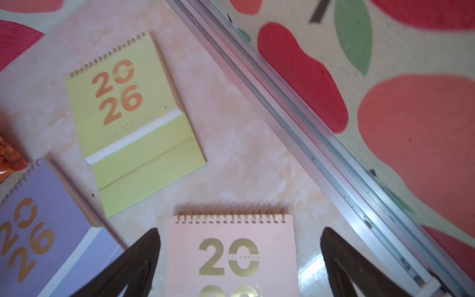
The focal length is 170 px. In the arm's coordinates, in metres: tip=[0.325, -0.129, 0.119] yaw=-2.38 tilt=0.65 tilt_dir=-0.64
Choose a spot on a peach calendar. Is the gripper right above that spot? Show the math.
Peach calendar: pixel (231, 256)
Spot straight below the gripper: (250, 205)
Offset right in the image ≈ -0.023 m
Offset up in the image ≈ -0.056 m
Image right, in the arm's axes = (cos(yaw), sin(yaw)) = (cos(-2.38), sin(-2.38)) = (-0.724, -0.690)
Image up, in the arm's axes = (-sin(yaw), cos(yaw)) = (0.690, -0.724)
Move = offset right × image right + offset up × image up = -0.023 × (-0.724, -0.690) + (-0.056) × (0.690, -0.724) = (-0.022, 0.056) m
Goal = tip + move = (0.325, -0.129) + (-0.022, 0.056) = (0.303, -0.073) m
Distance to move = √((-0.022)² + 0.056²) = 0.060 m
Lined up (within 0.02 m)? 0.060 ≥ 0.02, so no
